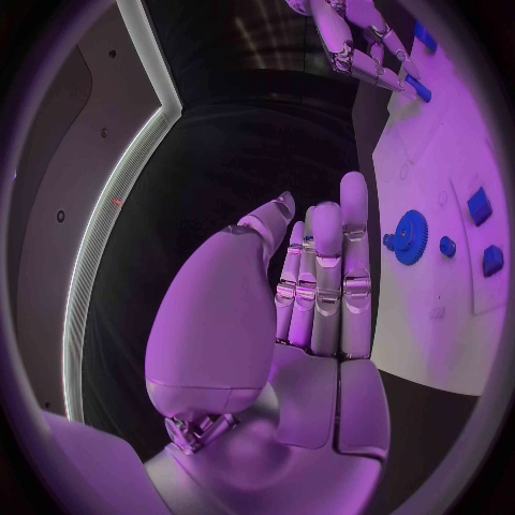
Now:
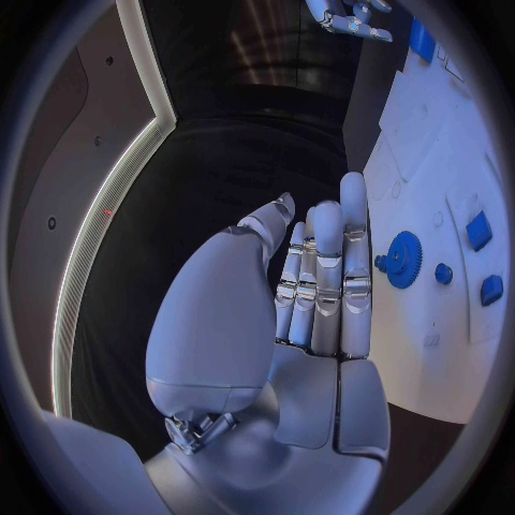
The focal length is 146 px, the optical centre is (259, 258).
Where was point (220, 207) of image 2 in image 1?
[229, 192]
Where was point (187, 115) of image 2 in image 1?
[193, 102]
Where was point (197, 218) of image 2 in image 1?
[207, 203]
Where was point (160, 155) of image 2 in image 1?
[167, 143]
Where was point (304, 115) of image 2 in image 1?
[312, 100]
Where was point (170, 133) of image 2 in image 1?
[176, 121]
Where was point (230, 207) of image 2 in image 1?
[239, 192]
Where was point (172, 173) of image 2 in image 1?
[180, 160]
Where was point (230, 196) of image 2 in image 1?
[239, 181]
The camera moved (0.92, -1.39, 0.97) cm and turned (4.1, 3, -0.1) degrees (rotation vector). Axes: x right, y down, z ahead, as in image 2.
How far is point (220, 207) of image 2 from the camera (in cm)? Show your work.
In image 1: (229, 192)
Lens distortion: too large to triangulate
Depth: about 77.3 cm
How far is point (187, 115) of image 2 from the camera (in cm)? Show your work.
In image 1: (193, 102)
Lens distortion: too large to triangulate
Depth: about 108.3 cm
